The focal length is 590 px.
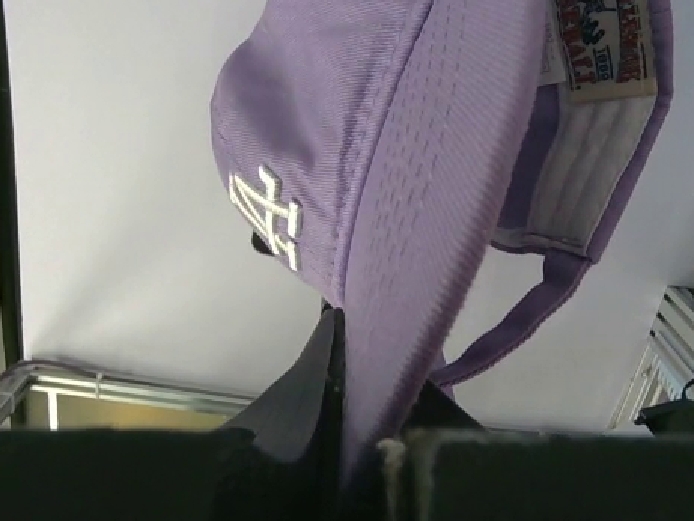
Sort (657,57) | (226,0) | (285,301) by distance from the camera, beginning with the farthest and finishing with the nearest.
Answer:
(285,301) > (226,0) > (657,57)

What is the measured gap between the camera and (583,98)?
151 mm

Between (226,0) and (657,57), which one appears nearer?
(657,57)

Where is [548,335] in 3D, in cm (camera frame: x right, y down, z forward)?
(30.2, 11.1, 87.9)

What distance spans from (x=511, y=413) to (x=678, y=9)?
2.043ft

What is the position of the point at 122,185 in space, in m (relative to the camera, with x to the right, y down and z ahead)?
(-0.307, -0.103, 0.810)

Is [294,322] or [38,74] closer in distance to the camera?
[38,74]

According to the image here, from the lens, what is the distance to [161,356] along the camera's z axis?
930 millimetres

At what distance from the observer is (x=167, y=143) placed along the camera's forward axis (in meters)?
0.78

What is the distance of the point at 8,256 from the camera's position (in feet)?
8.23

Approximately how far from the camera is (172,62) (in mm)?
732

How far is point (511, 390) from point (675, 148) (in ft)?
1.41

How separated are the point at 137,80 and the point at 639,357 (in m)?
0.82

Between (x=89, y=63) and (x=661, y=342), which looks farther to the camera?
(x=661, y=342)

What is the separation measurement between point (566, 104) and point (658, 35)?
27 millimetres

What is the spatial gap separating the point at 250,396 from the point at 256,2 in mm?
590

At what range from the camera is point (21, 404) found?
95.0 cm

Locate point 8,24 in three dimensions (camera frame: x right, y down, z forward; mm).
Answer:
(-420, -292, 720)

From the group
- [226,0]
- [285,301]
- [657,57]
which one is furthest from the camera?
[285,301]

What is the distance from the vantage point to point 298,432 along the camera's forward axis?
0.237 feet

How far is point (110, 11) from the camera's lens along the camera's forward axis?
0.71 meters

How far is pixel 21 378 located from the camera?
0.90 m

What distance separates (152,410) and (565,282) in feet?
2.92
